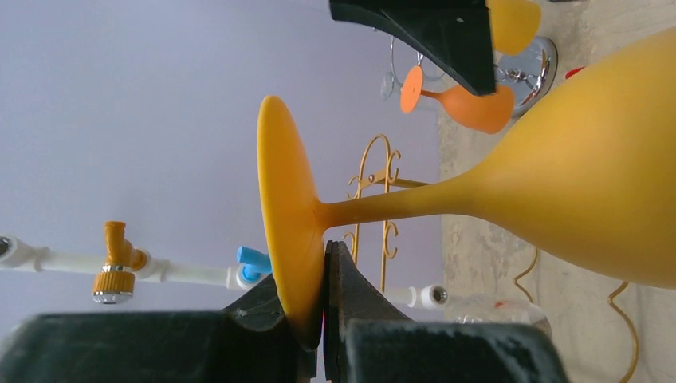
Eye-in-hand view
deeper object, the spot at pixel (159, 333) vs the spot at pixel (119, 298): The spot at pixel (119, 298)
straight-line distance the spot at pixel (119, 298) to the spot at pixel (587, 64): 709 mm
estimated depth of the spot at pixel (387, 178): 367 mm
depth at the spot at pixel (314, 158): 814 mm
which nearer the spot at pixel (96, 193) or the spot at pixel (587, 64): The spot at pixel (587, 64)
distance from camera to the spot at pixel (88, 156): 688 mm
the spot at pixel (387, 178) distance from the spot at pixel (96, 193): 622 mm
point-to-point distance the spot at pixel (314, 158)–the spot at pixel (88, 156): 466 mm
